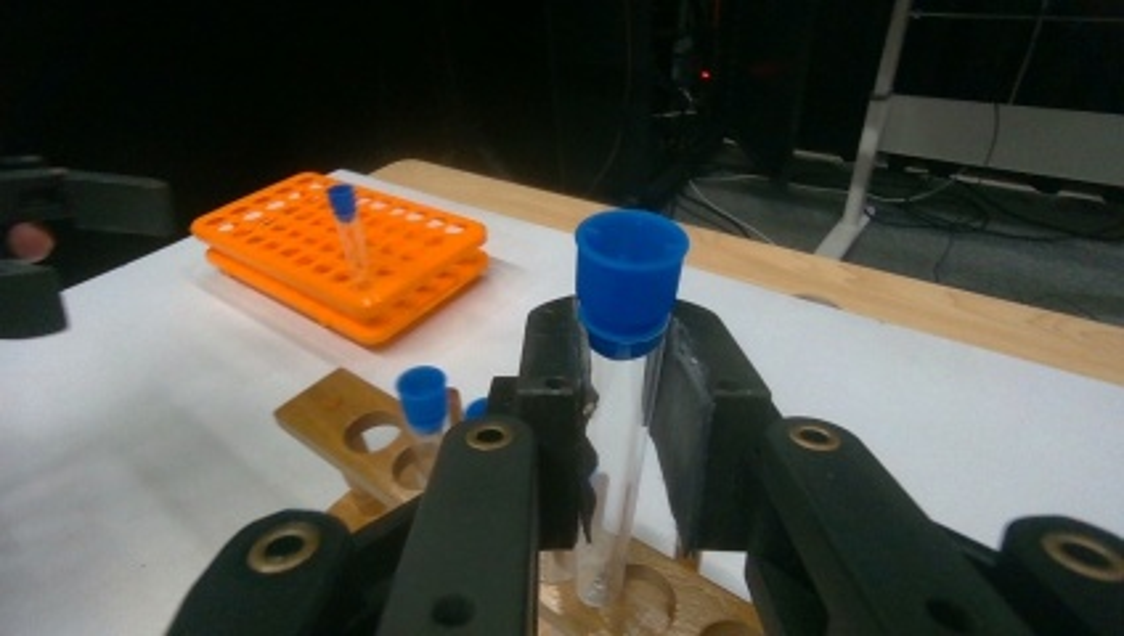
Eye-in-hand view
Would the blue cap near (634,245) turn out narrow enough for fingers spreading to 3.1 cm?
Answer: yes
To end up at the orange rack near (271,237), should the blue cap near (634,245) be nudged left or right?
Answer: left
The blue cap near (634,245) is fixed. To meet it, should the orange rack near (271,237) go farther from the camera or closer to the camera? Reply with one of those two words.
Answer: closer
